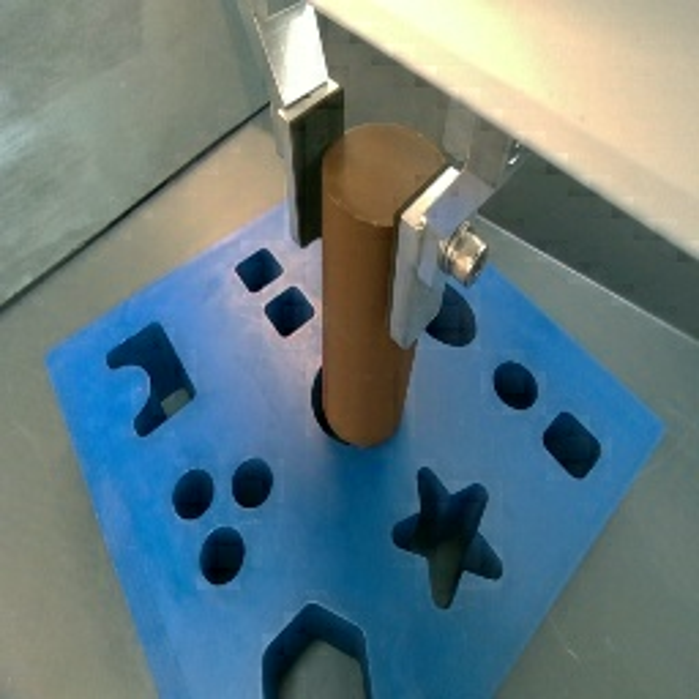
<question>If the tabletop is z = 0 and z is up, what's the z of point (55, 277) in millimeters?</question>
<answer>0</answer>
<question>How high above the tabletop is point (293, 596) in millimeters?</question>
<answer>50</answer>
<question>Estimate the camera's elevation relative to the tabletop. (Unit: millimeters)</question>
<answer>229</answer>
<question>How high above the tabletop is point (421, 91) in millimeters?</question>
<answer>50</answer>
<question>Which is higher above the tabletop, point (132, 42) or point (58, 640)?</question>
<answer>point (132, 42)</answer>
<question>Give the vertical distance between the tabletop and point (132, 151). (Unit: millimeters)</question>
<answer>23</answer>
